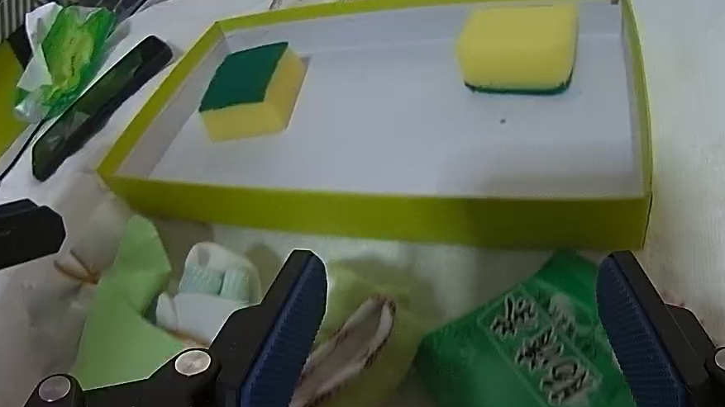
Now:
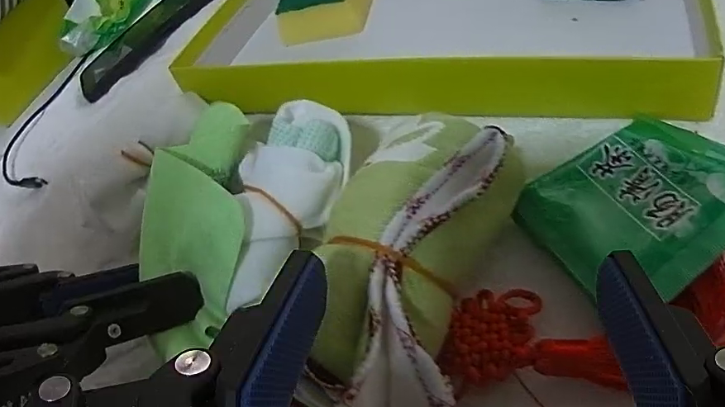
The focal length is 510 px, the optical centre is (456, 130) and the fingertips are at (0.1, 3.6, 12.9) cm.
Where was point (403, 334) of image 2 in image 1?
out of view
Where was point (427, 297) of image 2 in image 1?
out of view
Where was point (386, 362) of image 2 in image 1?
out of view
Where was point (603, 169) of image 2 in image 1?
[504, 326]
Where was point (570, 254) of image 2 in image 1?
out of view
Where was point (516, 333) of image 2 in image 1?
out of view
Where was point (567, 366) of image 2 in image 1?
out of view
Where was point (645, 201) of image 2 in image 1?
[543, 369]
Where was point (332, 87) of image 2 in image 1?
[244, 209]
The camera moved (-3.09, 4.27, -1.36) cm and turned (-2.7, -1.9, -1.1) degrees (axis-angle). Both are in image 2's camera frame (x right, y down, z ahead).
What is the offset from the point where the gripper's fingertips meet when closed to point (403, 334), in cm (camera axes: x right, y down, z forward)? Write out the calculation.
Match in image 1: out of view, so can't triangulate
Depth ≈ 12.4 cm
Right of the camera ≈ -1.4 cm
Down from the camera ≈ 5.3 cm
Offset = (right, down, depth) - fingertips = (-1.4, 5.3, 12.4) - (0.1, 3.6, 12.9) = (-1.5, 1.7, -0.5) cm
Between the fingers? maybe
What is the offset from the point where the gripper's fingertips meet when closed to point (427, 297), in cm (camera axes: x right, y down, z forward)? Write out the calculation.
Match in image 1: out of view, so can't triangulate
Depth ≈ 13.8 cm
Right of the camera ≈ -0.8 cm
Down from the camera ≈ 4.7 cm
Offset = (right, down, depth) - fingertips = (-0.8, 4.7, 13.8) - (0.1, 3.6, 12.9) = (-0.9, 1.1, 0.9) cm
Between the fingers? maybe
